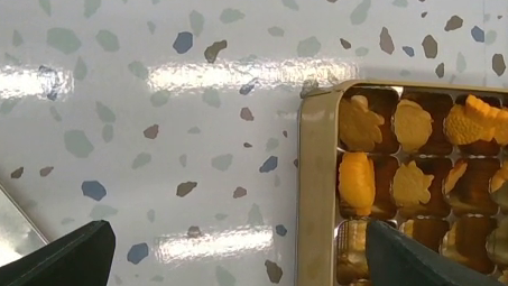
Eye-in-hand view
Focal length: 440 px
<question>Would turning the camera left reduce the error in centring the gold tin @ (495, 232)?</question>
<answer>no</answer>
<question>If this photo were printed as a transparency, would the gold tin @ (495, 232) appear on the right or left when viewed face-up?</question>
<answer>right</answer>
